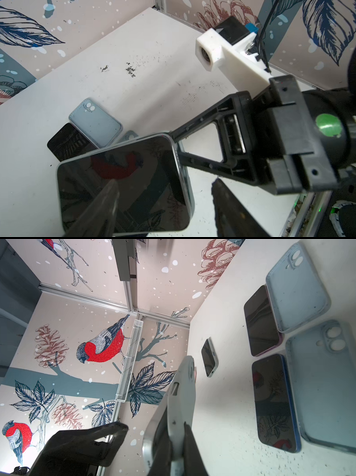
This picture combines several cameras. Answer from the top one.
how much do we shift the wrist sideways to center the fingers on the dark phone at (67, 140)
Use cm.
23.9cm to the left.
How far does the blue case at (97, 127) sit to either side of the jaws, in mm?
172mm to the left.
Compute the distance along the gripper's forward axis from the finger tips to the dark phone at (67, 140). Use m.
Approx. 0.228m.
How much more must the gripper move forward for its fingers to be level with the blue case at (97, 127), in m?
Approx. 0.257m.
